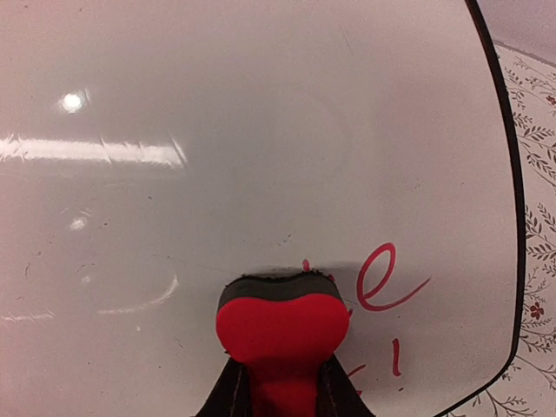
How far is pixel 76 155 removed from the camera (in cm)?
7.5

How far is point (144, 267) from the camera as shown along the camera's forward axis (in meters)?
0.087

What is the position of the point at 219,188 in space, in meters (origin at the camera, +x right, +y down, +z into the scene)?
(-0.017, -0.005, 0.083)

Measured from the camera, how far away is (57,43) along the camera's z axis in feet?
0.209

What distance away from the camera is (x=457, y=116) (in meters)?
0.086

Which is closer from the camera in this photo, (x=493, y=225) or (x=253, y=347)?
(x=253, y=347)

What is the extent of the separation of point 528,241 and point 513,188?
15.3cm

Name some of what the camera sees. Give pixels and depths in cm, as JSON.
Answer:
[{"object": "red eraser", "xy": [282, 325], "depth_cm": 7.5}, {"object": "whiteboard", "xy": [242, 131], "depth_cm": 8.0}]

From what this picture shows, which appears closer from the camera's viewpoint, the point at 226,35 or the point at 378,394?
the point at 226,35

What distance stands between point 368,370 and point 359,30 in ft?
0.429

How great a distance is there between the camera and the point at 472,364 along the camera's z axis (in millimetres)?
127

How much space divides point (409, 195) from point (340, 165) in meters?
0.026

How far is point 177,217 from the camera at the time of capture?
0.084m

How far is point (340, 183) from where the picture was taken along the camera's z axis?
8.7 cm

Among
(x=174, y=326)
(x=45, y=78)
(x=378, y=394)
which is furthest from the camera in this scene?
(x=378, y=394)

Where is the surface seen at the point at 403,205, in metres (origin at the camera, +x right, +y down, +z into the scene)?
(0.041, -0.001, 0.091)

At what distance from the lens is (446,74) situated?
8.2 cm

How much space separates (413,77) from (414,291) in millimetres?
77
